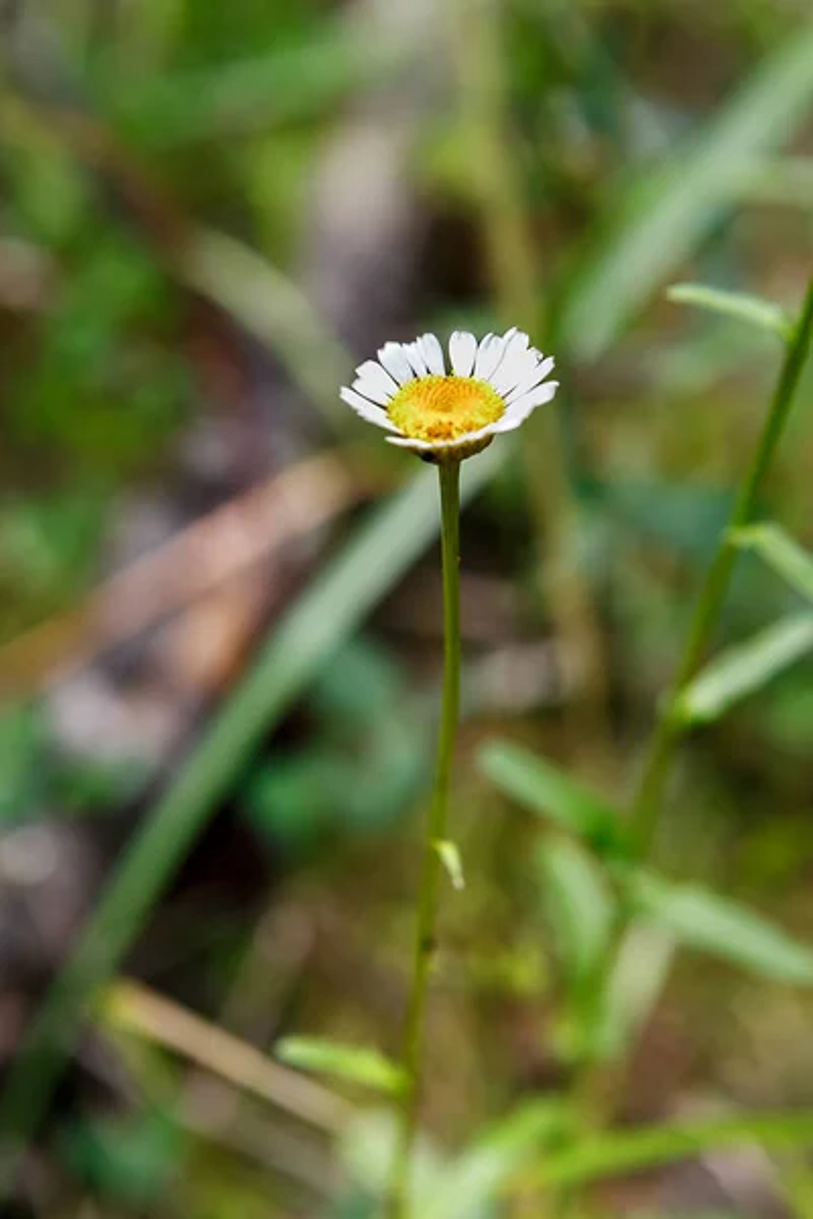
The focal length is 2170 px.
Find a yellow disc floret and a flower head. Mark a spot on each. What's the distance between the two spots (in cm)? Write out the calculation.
Yellow disc floret: at (444, 407), depth ≈ 17.0 cm
Flower head: at (454, 393), depth ≈ 17.1 cm
Gap in the image plane ≈ 0.1 cm
Depth gap = 17.1 - 17.0 = 0.1 cm
Total distance = sqrt(gap in the image plane^2 + depth gap^2) = sqrt(0.1^2 + 0.1^2) = 0.1 cm
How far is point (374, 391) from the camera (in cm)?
17.5
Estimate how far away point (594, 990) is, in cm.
25.6
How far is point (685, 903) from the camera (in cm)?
24.2
